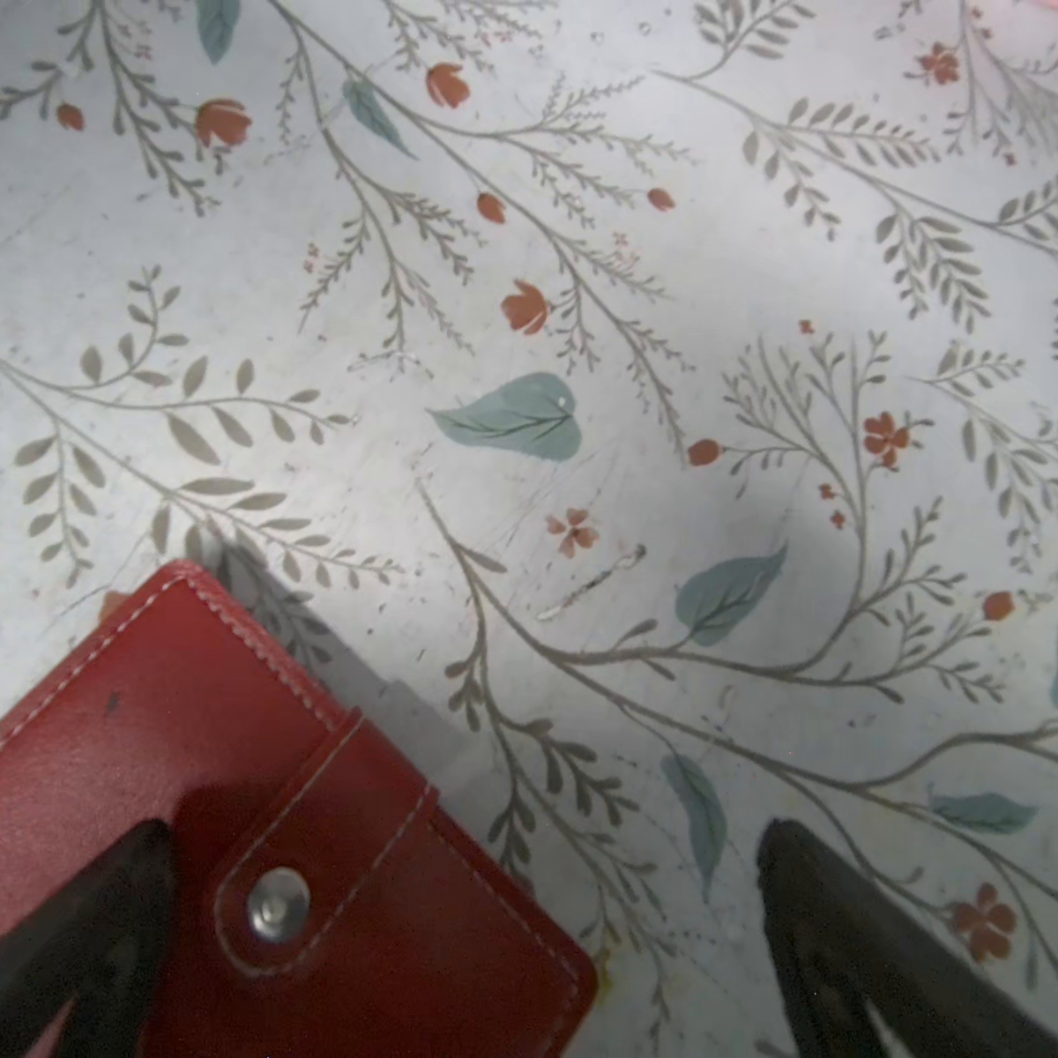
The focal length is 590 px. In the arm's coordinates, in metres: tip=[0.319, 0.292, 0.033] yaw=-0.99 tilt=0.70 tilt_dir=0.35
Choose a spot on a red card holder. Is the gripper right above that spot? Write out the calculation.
Red card holder: at (178, 725)
Spot straight below the gripper: (458, 840)
Error right in the image ≈ -0.046 m
Error up in the image ≈ 0.019 m
Image right, in the arm's axes = (cos(yaw), sin(yaw)) = (cos(-0.99), sin(-0.99)) = (0.549, -0.836)
Image up, in the arm's axes = (-sin(yaw), cos(yaw)) = (0.836, 0.549)
Move = error right · image right + error up · image up = -0.046 · (0.549, -0.836) + 0.019 · (0.836, 0.549) = (-0.009, 0.049) m
Goal = tip + move = (0.319, 0.292) + (-0.009, 0.049) = (0.310, 0.341) m
Distance to move = √((-0.009)² + 0.049²) = 0.050 m
Lined up (within 0.02 m)? 0.050 ≥ 0.02, so no
